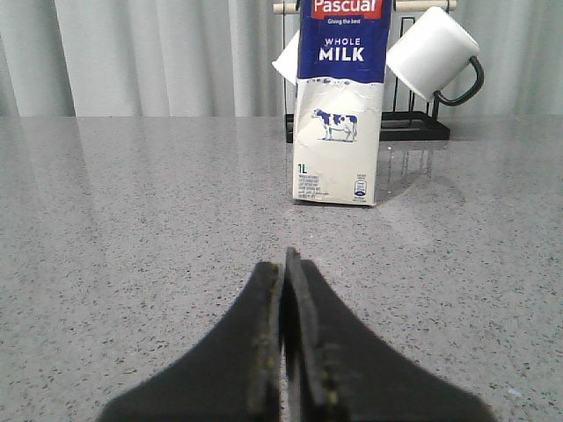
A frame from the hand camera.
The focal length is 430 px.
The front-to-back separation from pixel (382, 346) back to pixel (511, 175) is 38.9 centimetres.
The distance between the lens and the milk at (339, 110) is 35.9 centimetres.
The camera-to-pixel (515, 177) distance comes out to 45.9 centimetres.
